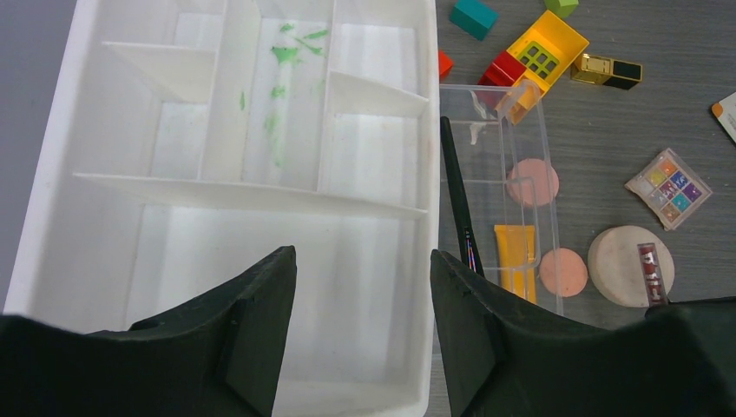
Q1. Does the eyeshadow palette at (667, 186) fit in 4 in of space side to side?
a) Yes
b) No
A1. a) Yes

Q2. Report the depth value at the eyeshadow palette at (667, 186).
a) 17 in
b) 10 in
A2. a) 17 in

